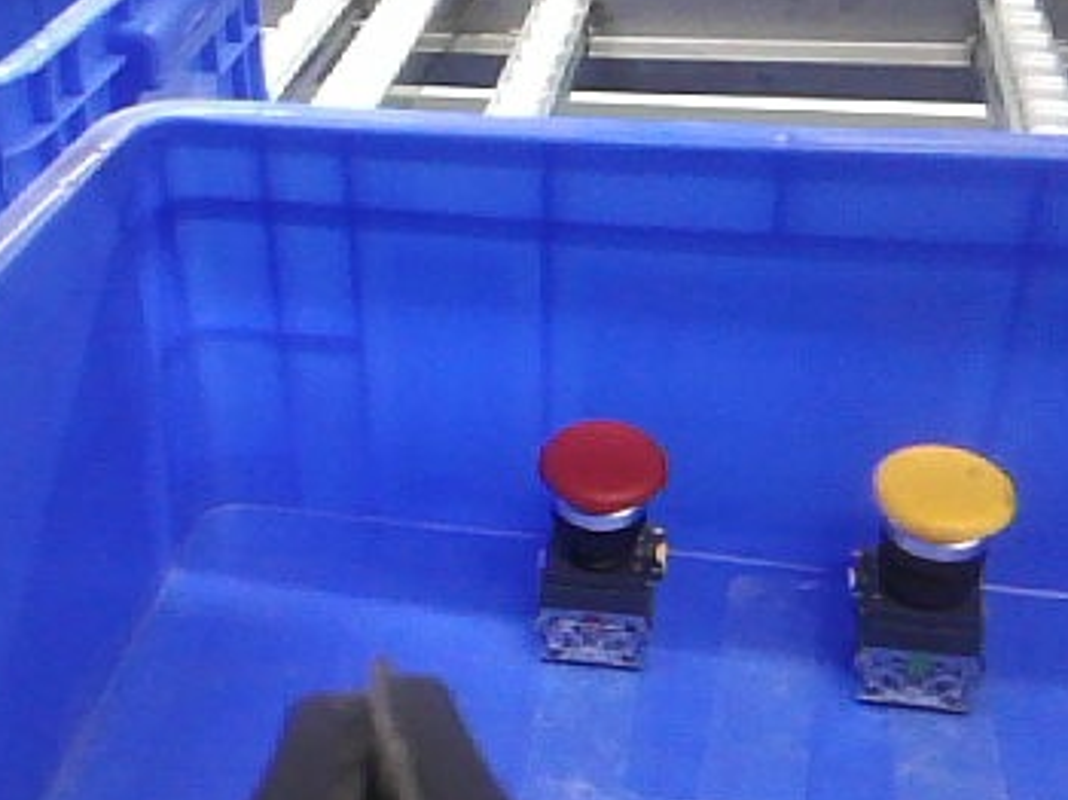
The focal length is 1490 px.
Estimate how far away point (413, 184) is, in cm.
44.2
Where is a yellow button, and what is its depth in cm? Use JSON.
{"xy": [947, 496], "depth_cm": 40.1}
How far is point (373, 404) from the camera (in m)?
0.489
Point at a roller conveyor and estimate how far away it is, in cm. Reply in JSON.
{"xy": [746, 13], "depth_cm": 88.9}
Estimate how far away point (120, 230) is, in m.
0.446
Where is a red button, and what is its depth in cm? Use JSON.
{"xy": [608, 471], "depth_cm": 42.1}
